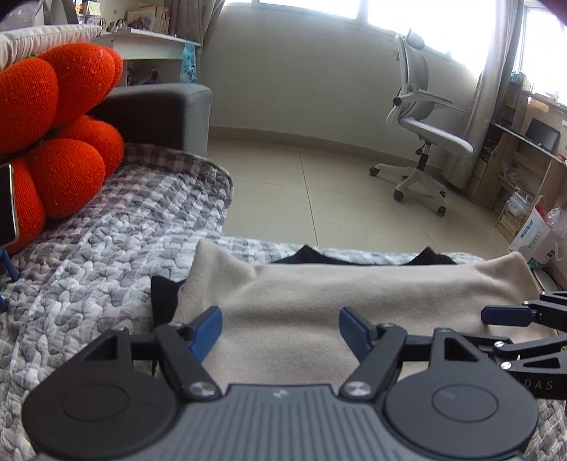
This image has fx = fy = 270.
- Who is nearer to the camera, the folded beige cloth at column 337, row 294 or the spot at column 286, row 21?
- The folded beige cloth at column 337, row 294.
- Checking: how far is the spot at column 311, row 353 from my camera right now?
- 15.6 centimeters.
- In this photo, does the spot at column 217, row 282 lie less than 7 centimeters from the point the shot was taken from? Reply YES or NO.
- NO.
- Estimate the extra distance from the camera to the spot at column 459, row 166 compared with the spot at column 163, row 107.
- 132.3 centimeters.
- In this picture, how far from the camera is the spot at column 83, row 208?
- 30.1 centimeters.
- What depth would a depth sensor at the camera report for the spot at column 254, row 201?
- 117.6 centimeters.
